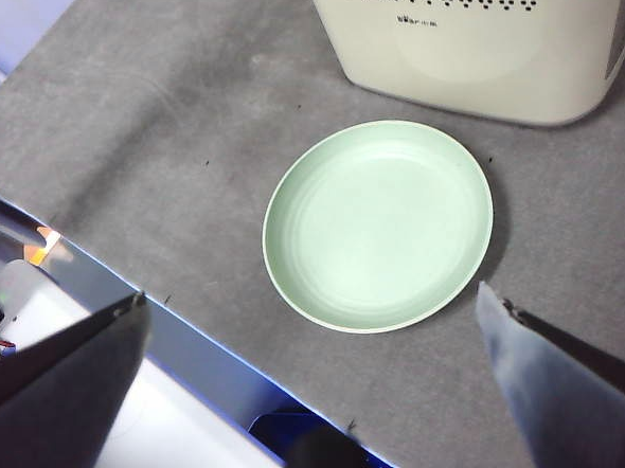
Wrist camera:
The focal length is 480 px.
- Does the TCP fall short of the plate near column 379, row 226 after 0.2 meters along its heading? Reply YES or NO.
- YES
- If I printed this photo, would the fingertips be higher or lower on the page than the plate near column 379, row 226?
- lower
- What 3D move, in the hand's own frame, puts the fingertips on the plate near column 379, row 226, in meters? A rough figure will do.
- right 0.06 meters, down 0.09 meters, forward 0.28 meters
